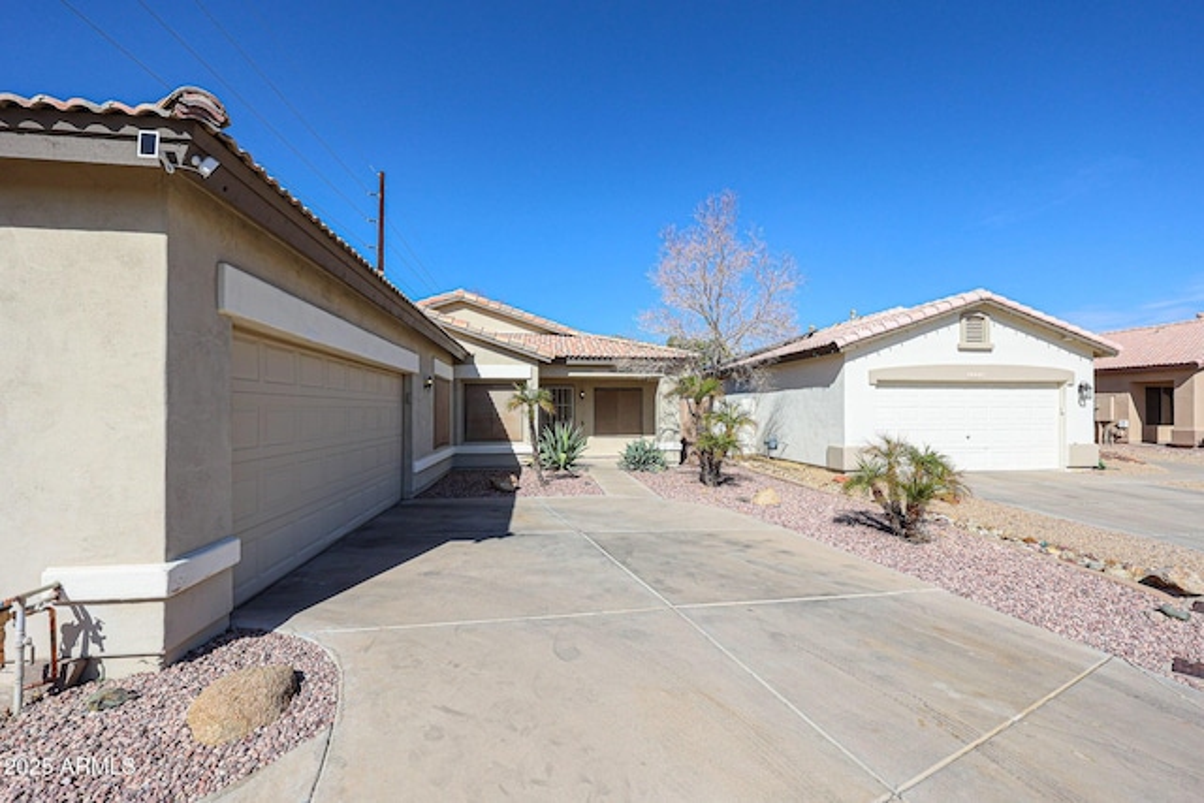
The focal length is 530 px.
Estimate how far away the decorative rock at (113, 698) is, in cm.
320.1
